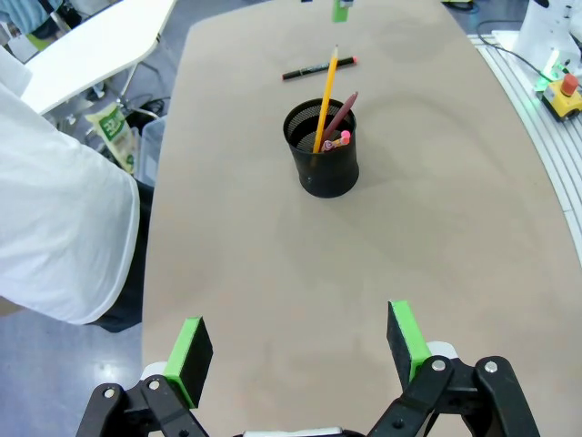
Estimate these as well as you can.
Check: the reddish-brown pen at column 341, row 115 nearer than 790mm to camera? Format: JSON
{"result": true}
i need the depth for the point at column 75, row 102
Report lengths in millimeters. Format: JSON
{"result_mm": 2667}
Which is closer to where the photo was taken from, the point at column 173, row 91 or the point at column 187, row 218? Format: JSON
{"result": "point at column 187, row 218"}
Give me the range from the camera to the white sleeve at column 55, row 219. Report lengths in millimeters. Format: JSON
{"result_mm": 443}
